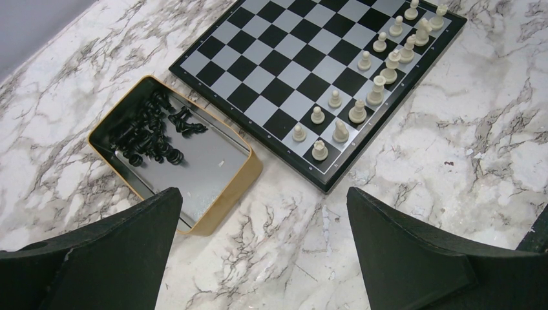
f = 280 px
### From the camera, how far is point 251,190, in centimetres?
33.3 centimetres

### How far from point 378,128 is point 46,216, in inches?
17.3 inches

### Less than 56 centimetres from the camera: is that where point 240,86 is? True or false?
True

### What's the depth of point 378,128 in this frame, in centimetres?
31.6 centimetres

